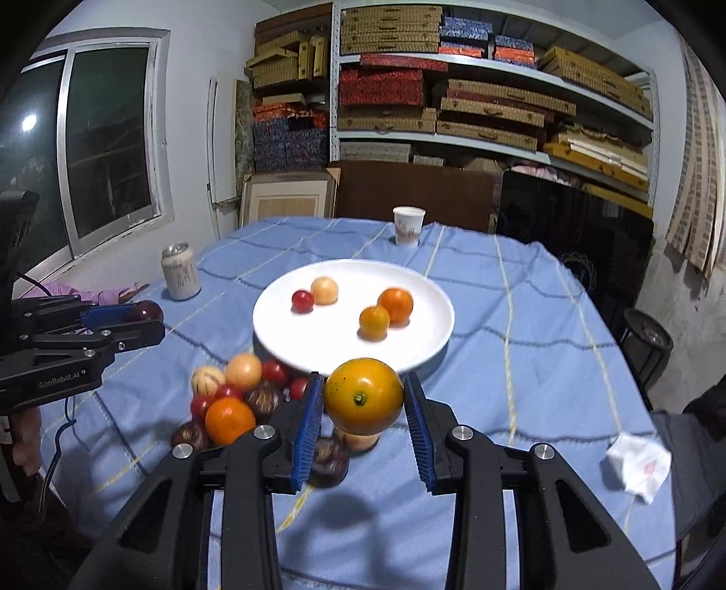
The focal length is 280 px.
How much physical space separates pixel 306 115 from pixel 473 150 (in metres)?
1.140

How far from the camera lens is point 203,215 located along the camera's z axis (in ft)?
4.572

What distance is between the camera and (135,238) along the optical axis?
39.93 inches

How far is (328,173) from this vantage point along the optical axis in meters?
1.394

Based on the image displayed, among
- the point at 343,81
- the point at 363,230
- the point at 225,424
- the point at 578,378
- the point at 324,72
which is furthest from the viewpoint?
the point at 324,72

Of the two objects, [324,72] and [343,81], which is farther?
[324,72]

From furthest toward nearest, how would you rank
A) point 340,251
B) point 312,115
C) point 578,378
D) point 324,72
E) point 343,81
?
1. point 312,115
2. point 324,72
3. point 343,81
4. point 340,251
5. point 578,378

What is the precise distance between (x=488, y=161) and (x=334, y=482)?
5.035 ft

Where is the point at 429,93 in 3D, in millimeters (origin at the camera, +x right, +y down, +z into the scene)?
(338, -1142, 1125)

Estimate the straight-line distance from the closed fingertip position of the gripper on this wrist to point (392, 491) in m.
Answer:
0.125

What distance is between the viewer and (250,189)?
1.539m

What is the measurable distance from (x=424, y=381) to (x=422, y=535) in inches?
6.55

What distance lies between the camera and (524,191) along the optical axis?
1.092 metres

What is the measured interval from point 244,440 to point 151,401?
0.906 ft

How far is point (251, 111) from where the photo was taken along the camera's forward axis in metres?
1.392

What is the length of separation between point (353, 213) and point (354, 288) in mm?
1154

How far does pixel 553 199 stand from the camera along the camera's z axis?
1.045 meters

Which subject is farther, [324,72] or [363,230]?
[324,72]

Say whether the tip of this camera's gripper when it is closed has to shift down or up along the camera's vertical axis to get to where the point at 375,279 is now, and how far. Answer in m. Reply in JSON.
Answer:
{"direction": "up", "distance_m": 0.084}

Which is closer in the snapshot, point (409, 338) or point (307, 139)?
point (409, 338)

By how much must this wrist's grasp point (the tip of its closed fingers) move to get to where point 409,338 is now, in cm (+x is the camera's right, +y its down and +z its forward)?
(5.4, 0.0, 21.6)

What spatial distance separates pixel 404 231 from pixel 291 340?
39.4cm

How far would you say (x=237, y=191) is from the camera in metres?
1.574

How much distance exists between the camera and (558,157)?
1014mm

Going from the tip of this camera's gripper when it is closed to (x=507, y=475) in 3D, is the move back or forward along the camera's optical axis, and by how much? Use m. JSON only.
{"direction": "back", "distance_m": 0.066}

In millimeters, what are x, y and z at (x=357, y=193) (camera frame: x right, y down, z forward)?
(-42, -630, 1431)

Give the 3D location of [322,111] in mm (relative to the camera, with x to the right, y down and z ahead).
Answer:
(-318, -1492, 1707)
